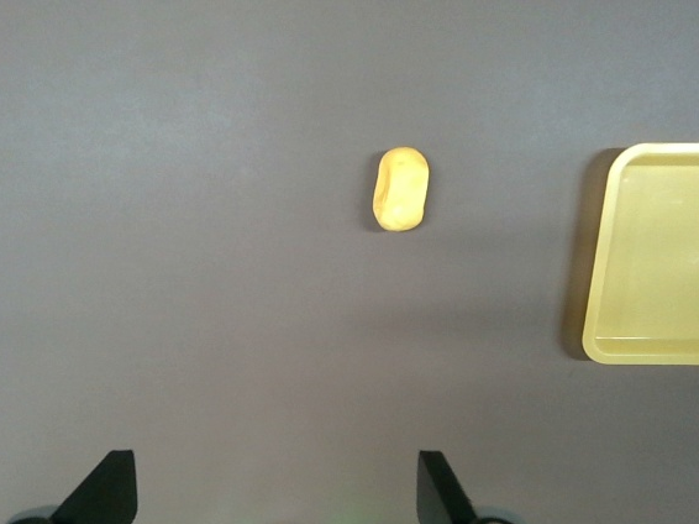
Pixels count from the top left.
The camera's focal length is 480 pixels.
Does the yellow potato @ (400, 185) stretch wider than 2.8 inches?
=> no
